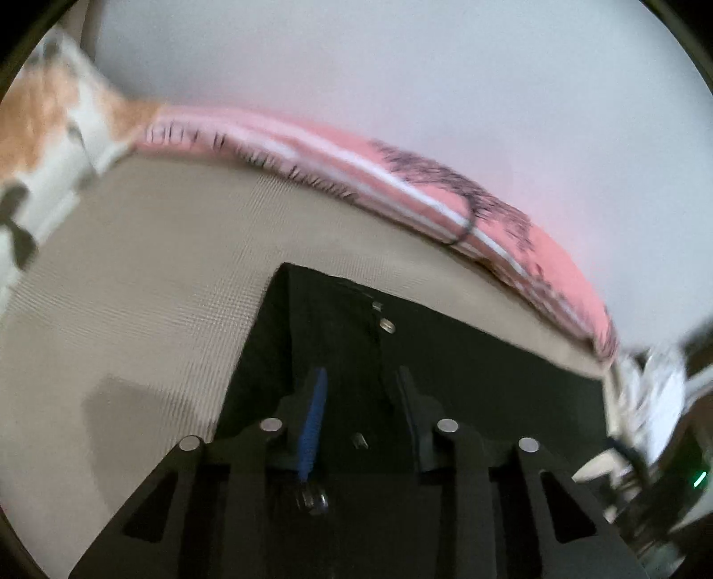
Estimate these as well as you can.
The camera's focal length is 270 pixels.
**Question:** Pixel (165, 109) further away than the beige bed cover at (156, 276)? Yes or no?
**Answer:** Yes

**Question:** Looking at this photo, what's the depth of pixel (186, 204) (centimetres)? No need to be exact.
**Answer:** The camera is 19 cm from pixel (186, 204).

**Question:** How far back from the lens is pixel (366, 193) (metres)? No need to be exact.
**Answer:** Looks like 0.28 m.

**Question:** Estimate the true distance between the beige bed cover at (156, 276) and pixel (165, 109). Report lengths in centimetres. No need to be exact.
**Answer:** Approximately 23 cm.

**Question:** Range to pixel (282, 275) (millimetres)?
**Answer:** Maybe 201 mm.

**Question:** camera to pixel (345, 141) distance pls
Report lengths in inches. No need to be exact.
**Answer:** The depth is 10 in.

